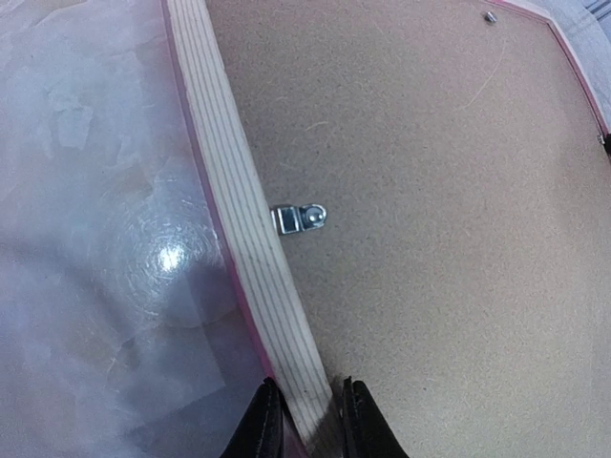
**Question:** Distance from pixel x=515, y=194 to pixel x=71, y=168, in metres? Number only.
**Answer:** 0.189

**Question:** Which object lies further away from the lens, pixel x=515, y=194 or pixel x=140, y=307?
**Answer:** pixel x=515, y=194

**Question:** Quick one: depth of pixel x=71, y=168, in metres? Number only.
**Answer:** 0.094

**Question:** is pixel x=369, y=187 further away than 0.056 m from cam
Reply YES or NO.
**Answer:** YES.

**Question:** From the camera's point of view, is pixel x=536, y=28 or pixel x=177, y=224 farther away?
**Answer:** pixel x=536, y=28

